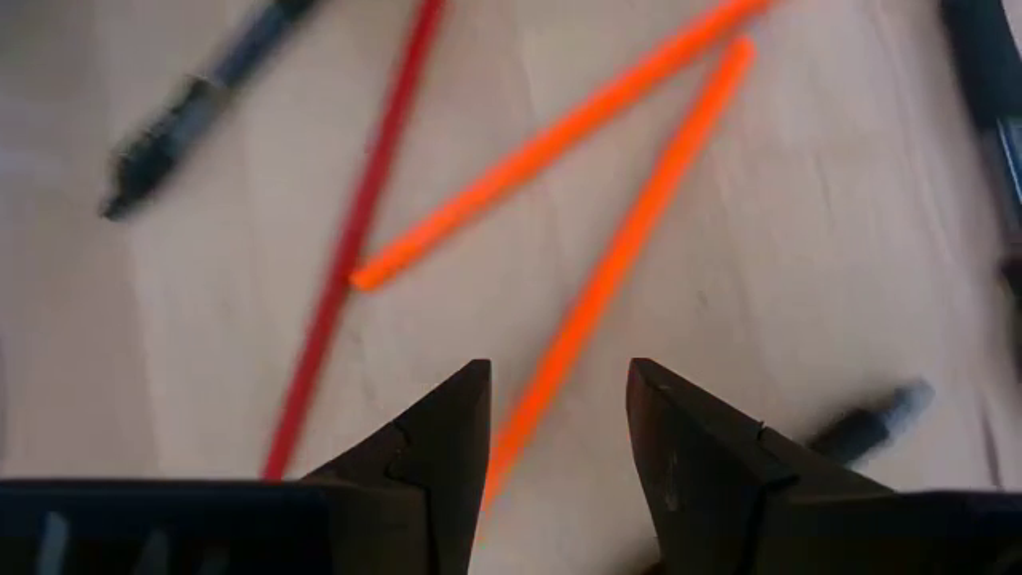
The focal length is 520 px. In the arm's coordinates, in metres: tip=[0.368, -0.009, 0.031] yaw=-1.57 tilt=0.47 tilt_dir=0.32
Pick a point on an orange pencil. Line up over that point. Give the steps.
Orange pencil: pixel (615, 262)
Where the gripper would land: (573, 371)
Error right in the image ≈ 0.012 m
Error up in the image ≈ 0.031 m
Image right, in the arm's axes = (cos(yaw), sin(yaw)) = (cos(-1.57), sin(-1.57)) = (0.001, -1.000)
Image up, in the arm's axes = (-sin(yaw), cos(yaw)) = (1.000, 0.001)
Move = error right × image right + error up × image up = 0.012 × (0.001, -1.000) + 0.031 × (1.000, 0.001) = (0.031, -0.012) m
Target = tip + move = (0.368, -0.009) + (0.031, -0.012) = (0.399, -0.021) m
Distance to move = √(0.031² + (-0.012)²) = 0.033 m
Lined up to begin with (within 0.02 m)? 0.033 ≥ 0.02, so no
